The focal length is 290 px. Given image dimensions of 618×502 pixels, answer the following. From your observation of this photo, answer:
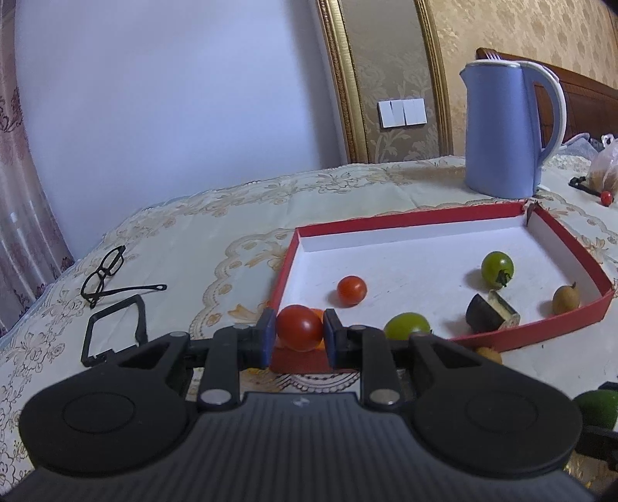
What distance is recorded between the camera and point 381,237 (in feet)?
1.122

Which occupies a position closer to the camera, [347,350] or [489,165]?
[347,350]

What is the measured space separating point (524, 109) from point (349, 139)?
2.009 feet

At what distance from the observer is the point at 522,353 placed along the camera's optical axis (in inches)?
6.45

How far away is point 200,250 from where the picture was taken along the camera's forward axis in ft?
1.420

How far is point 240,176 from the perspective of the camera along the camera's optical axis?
98.6 cm

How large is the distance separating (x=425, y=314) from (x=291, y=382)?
12.7 centimetres

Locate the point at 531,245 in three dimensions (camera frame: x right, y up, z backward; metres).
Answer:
(0.281, -0.001, -0.269)

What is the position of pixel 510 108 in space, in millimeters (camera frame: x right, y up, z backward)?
(331, 216, -329)

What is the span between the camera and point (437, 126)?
896 millimetres

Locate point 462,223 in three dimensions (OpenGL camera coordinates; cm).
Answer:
(20.1, 2.7, -32.0)

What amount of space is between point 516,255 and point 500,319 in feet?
0.496

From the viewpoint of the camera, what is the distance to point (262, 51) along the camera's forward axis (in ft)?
2.642

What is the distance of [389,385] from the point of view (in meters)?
0.065

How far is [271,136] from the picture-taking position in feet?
3.095

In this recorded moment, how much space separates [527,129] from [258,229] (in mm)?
482

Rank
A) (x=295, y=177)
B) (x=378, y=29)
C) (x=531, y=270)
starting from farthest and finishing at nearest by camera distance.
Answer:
(x=378, y=29) → (x=295, y=177) → (x=531, y=270)

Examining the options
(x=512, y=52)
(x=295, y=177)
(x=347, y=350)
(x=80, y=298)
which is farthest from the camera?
(x=512, y=52)

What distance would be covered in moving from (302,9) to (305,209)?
79.1 cm

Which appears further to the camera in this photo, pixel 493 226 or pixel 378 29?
pixel 378 29

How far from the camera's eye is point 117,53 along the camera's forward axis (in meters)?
0.706

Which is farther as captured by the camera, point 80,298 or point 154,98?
point 154,98

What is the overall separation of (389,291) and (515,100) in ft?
1.238
